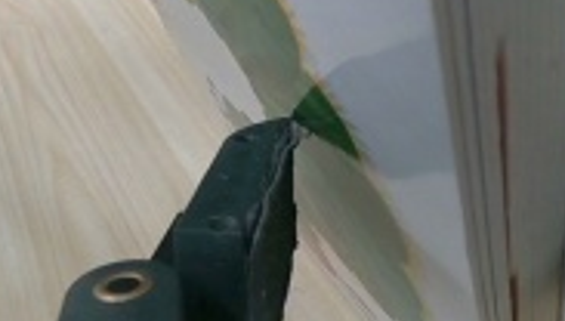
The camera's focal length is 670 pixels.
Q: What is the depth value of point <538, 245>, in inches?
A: 3.0in
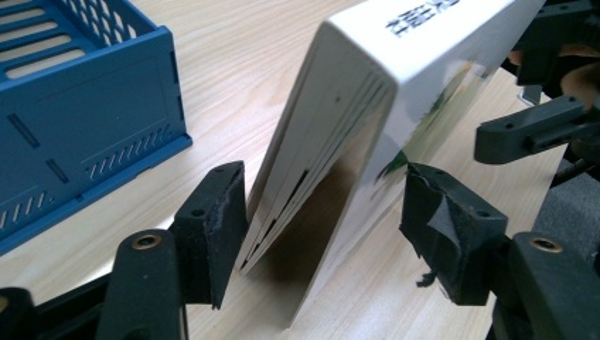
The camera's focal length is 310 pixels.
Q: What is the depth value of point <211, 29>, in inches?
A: 12.9in
